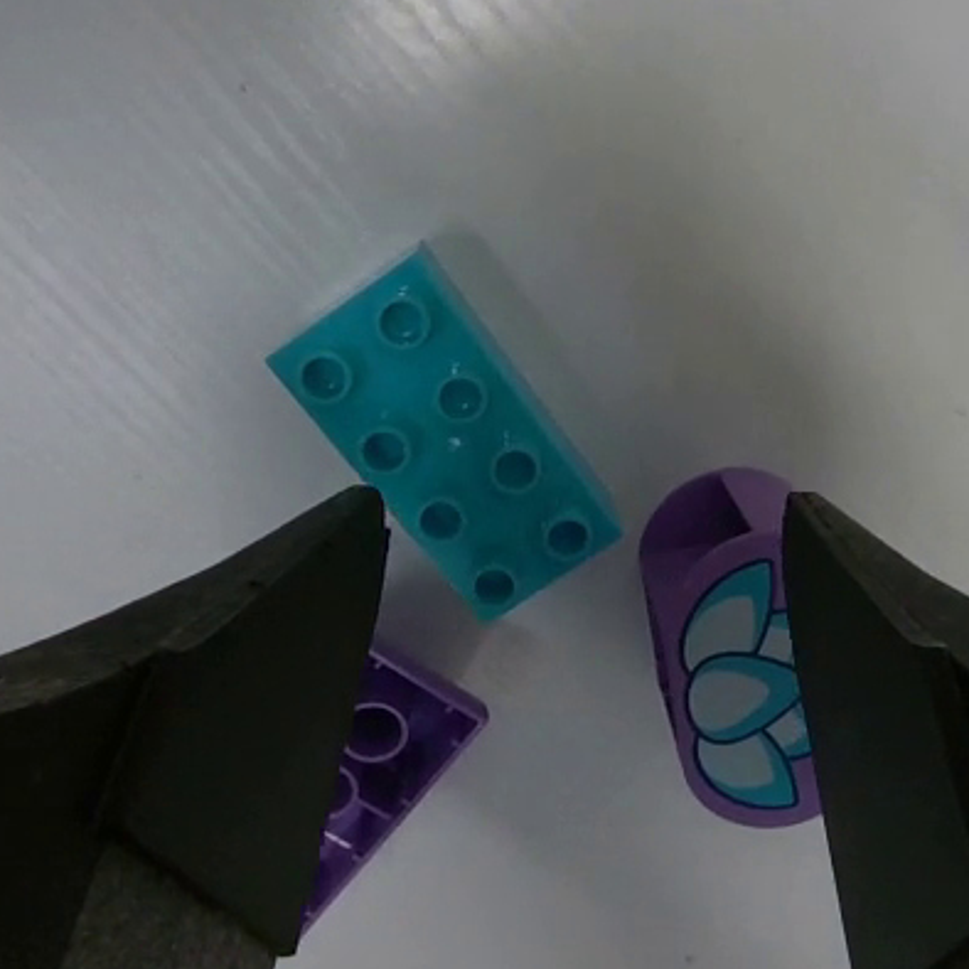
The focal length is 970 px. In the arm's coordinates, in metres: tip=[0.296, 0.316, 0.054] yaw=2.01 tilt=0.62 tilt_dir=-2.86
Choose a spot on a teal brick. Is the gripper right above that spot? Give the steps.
Teal brick: pixel (443, 426)
Where the gripper would land: (570, 460)
Error right in the picture ≈ -0.022 m
Error up in the picture ≈ 0.007 m
Picture right, in the arm's axes = (cos(yaw), sin(yaw)) = (cos(2.01), sin(2.01)) = (-0.425, 0.905)
Picture up, in the arm's axes = (-sin(yaw), cos(yaw)) = (-0.905, -0.425)
Move = error right · picture right + error up · picture up = -0.022 · (-0.425, 0.905) + 0.007 · (-0.905, -0.425) = (0.003, -0.023) m
New position = tip + move = (0.296, 0.316) + (0.003, -0.023) = (0.299, 0.293) m
Length of the move = √(0.003² + (-0.023)²) = 0.023 m
Lined up (within 0.02 m)? 0.023 ≥ 0.02, so no
